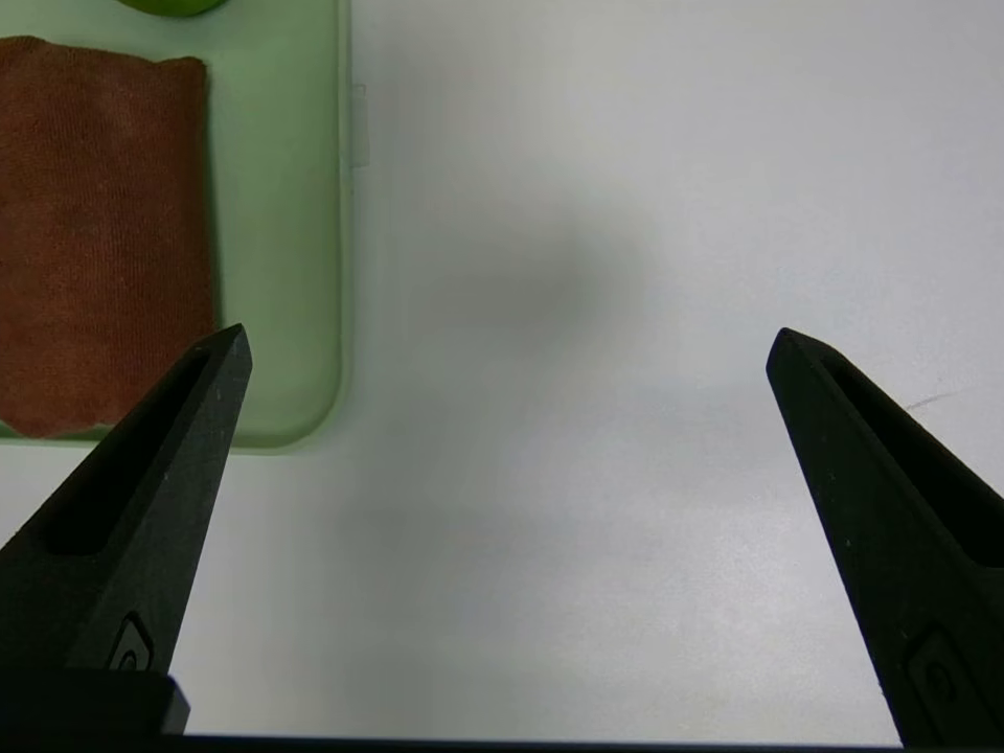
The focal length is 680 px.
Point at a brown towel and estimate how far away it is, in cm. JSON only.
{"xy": [82, 118], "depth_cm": 22.9}
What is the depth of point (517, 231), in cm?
25.5
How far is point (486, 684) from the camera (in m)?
0.262
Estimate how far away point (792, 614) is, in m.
0.243
